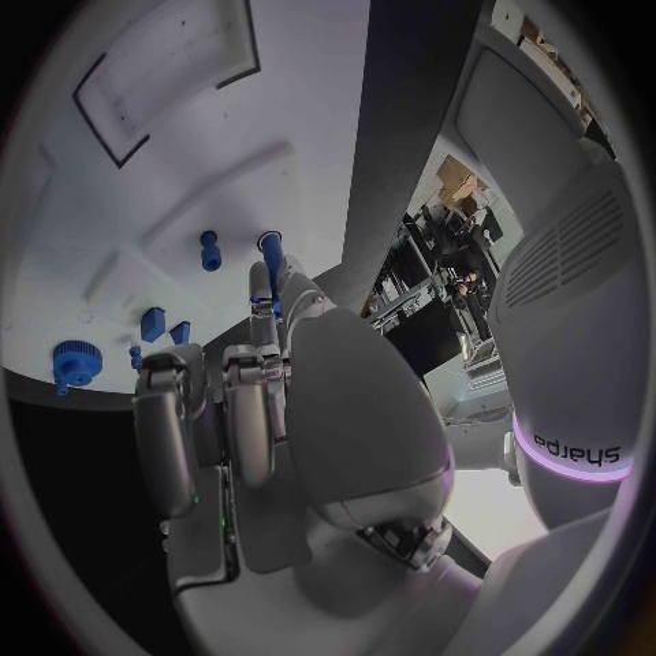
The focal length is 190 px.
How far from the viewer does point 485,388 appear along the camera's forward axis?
2.482 metres

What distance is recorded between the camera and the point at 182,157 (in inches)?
2.46

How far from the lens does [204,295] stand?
0.153 meters

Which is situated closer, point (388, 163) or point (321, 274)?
point (388, 163)

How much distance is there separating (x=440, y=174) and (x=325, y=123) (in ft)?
6.865

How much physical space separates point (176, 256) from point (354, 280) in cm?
30.4

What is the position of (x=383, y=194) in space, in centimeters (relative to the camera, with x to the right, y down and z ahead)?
(6.9, -12.3, 18.4)

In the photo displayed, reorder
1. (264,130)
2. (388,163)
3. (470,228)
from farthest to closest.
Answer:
(470,228) > (388,163) > (264,130)

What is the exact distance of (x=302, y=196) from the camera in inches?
5.14

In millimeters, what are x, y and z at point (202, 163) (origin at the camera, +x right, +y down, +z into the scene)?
(-66, -72, 72)

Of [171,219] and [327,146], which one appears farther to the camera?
[327,146]

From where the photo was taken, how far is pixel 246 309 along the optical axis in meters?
0.222

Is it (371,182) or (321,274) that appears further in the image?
(321,274)

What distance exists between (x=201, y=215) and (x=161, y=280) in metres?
0.059

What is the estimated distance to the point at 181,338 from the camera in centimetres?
15.3

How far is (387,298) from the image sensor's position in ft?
6.094

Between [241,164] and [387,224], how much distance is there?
21.7 centimetres

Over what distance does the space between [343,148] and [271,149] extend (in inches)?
2.25

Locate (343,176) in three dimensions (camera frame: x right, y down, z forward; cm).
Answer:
(1.7, -10.3, 13.6)

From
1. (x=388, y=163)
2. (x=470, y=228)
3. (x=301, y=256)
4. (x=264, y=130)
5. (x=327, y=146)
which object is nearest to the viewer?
(x=264, y=130)

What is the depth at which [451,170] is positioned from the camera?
4.083ft

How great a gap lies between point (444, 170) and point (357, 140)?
2015 millimetres

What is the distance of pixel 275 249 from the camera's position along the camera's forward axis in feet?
0.437
